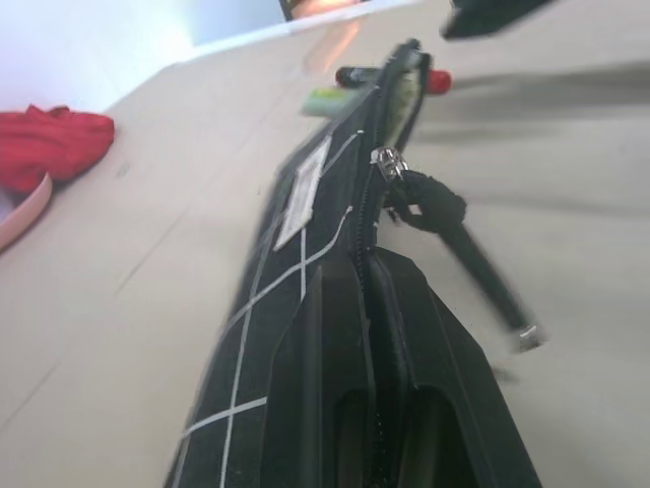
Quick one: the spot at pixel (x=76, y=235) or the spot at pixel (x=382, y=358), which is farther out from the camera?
spot at pixel (x=76, y=235)
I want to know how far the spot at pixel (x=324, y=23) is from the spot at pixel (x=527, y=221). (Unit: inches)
23.4
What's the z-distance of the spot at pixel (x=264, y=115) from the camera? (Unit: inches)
16.9
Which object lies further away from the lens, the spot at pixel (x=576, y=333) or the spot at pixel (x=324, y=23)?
spot at pixel (x=324, y=23)
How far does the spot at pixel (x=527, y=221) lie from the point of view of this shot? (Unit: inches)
7.7
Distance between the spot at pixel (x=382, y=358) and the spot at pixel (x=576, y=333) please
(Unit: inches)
4.6
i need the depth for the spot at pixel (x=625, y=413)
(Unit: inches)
4.9
